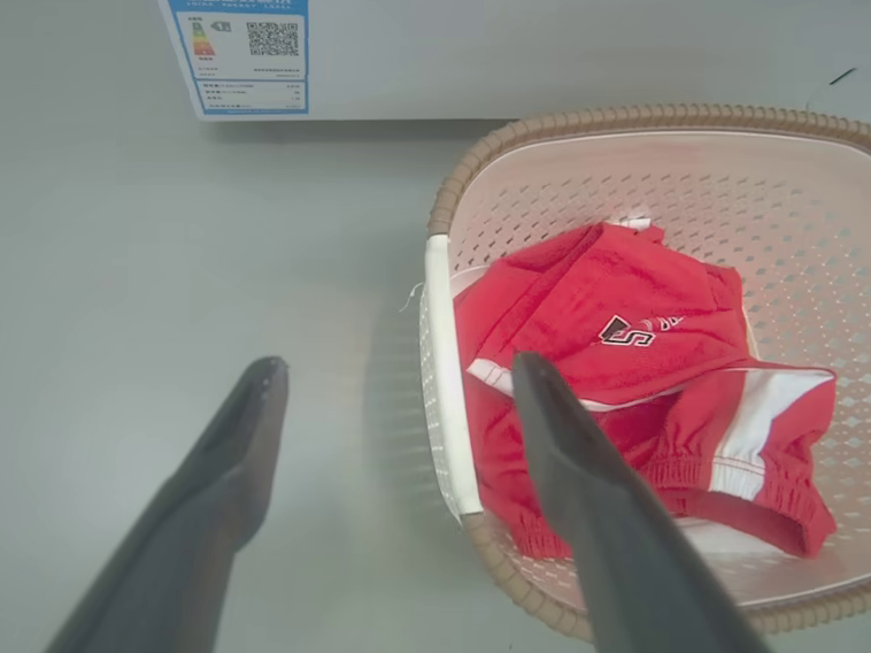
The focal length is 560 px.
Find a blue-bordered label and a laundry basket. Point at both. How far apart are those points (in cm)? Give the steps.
Blue-bordered label: pixel (239, 21), depth ≈ 28.8 cm
Laundry basket: pixel (785, 193), depth ≈ 34.2 cm
Difference across the image ≈ 32.8 cm
Depth difference = 34.2 - 28.8 = 5.4 cm
Distance = √(difference across the image² + depth difference²) = √(32.8² + 5.4²) = 33.2 cm
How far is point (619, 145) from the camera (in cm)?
29.0
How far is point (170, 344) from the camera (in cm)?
35.4
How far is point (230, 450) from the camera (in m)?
0.080
